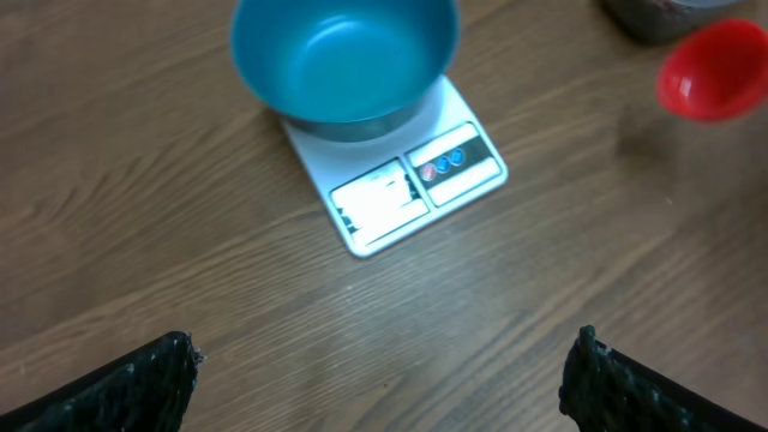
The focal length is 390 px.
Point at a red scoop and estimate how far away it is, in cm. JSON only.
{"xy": [713, 79], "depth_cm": 27.1}
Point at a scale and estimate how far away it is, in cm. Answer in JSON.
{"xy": [399, 179], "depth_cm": 33.2}
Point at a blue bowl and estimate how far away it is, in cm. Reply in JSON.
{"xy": [342, 60], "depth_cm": 34.7}
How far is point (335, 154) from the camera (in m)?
0.34
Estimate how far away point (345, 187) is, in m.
0.33
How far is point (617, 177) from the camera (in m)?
0.35
